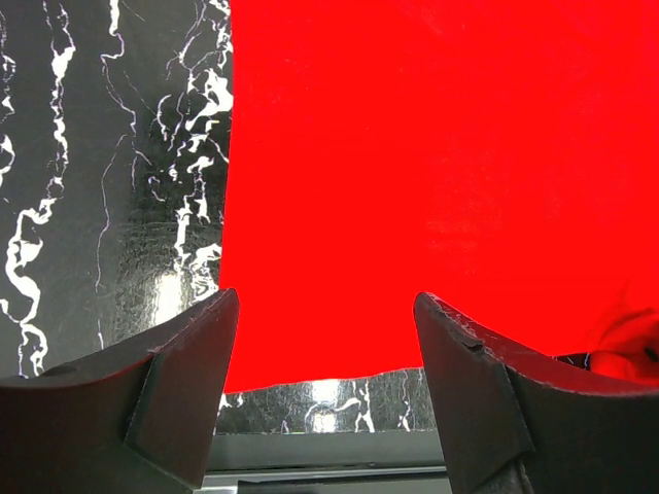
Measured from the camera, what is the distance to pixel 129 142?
0.332 meters

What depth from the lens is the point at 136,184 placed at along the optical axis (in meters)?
0.331

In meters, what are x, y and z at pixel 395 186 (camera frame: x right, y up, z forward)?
(0.061, 0.060, 0.375)

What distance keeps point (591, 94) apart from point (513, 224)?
0.583 feet

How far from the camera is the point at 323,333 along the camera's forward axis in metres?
0.354

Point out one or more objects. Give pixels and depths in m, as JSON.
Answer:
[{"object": "red t-shirt", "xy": [432, 154], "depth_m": 0.385}]

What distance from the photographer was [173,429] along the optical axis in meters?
0.090

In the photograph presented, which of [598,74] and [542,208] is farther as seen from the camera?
[598,74]

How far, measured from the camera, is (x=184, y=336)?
0.319ft

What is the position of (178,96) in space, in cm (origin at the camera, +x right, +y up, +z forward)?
(-13.1, 13.3, 34.3)

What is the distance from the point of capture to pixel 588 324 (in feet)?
1.336

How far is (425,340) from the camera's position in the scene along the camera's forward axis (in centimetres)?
13.7

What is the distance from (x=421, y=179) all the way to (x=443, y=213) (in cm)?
3.8

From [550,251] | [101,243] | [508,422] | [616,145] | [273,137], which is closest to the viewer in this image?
[508,422]

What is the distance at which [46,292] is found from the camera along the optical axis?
312 mm

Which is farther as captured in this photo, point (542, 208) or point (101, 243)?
point (542, 208)

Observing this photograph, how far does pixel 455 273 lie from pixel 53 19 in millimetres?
410

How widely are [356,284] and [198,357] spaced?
26.3 centimetres
